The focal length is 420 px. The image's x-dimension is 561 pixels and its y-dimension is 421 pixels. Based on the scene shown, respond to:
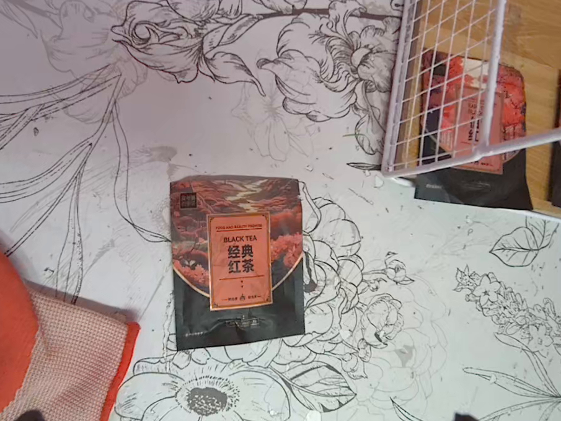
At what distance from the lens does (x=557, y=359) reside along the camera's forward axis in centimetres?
30.9

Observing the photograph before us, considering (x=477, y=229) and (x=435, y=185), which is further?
(x=477, y=229)

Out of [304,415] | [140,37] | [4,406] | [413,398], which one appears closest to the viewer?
[4,406]

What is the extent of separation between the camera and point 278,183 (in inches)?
9.93

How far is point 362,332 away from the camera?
0.27 m

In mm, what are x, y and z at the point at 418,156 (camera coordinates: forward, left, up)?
(261, -83, 31)

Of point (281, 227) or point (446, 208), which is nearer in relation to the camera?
point (281, 227)

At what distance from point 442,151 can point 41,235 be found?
23.6 cm

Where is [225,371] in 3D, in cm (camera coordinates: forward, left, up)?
(24.0, 3.2, -8.6)

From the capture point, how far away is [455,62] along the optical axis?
10.80 inches

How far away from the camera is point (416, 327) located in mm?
277

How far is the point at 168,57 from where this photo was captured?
237 millimetres

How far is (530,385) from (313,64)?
25.2 cm

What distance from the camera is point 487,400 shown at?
0.29 metres

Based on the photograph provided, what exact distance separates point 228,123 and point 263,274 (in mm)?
86

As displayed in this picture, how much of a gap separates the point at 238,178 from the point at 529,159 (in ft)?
0.65

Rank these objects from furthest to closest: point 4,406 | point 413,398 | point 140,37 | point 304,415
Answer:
1. point 413,398
2. point 304,415
3. point 140,37
4. point 4,406

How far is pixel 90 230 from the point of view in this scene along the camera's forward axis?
0.725 ft

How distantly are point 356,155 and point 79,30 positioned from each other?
17.7 centimetres

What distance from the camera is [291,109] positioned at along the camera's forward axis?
0.846 feet

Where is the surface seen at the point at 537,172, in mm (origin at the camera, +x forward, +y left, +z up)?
(292, -171, 25)

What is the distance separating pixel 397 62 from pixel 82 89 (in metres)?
0.19

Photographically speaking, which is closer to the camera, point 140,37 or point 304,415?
point 140,37
